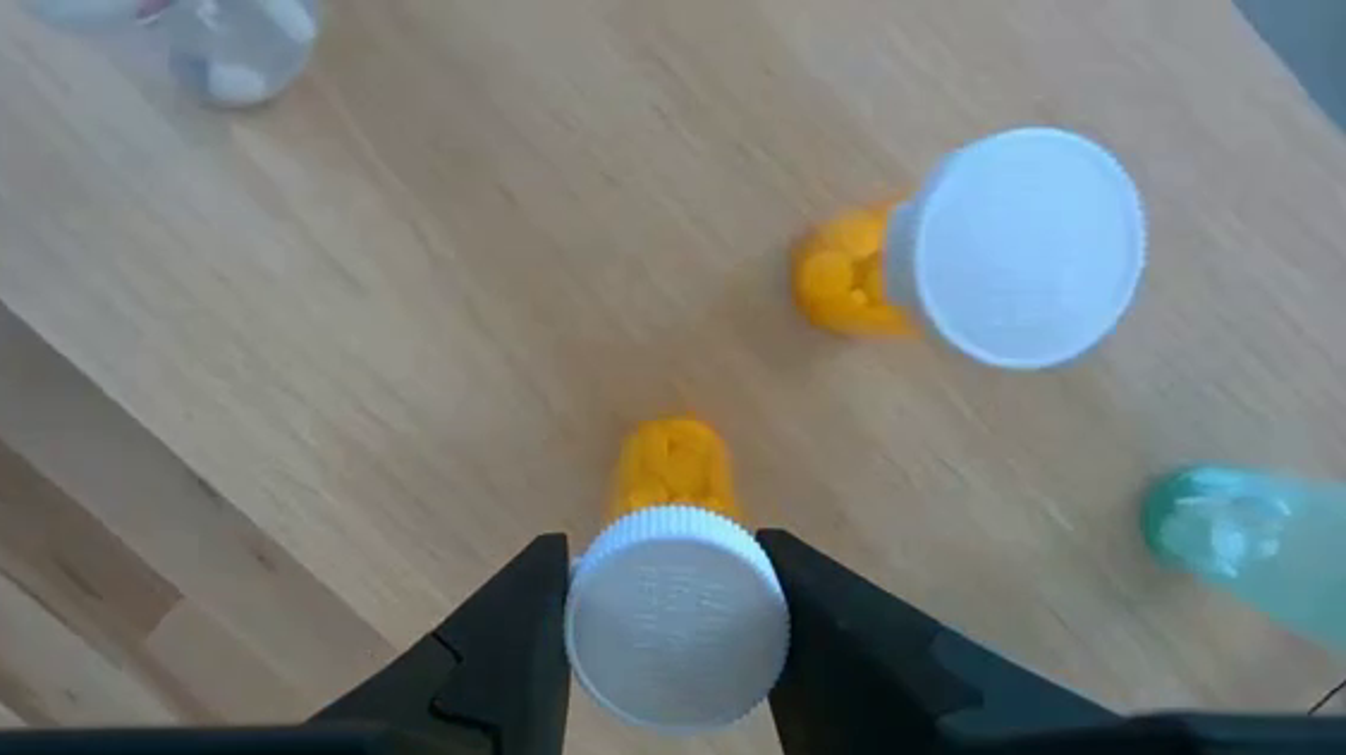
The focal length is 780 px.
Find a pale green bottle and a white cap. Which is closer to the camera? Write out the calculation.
Pale green bottle: pixel (1242, 524), depth ≈ 13.4 cm
White cap: pixel (673, 608), depth ≈ 8.6 cm
Comparison: 8.6 < 13.4
Closer: white cap
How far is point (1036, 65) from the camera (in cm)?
13.8
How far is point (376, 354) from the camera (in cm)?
14.6
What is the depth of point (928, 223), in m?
0.08
